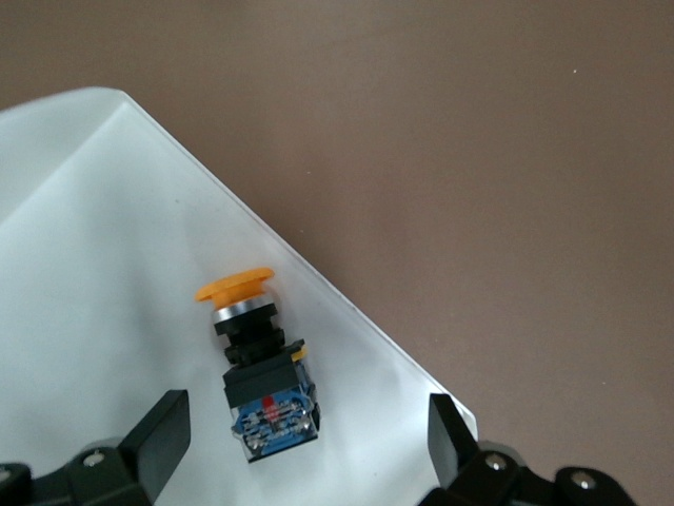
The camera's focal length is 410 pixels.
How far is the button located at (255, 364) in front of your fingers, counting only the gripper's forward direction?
2.1 centimetres

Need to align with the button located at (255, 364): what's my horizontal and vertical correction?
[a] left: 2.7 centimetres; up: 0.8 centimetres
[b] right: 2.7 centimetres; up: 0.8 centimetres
a

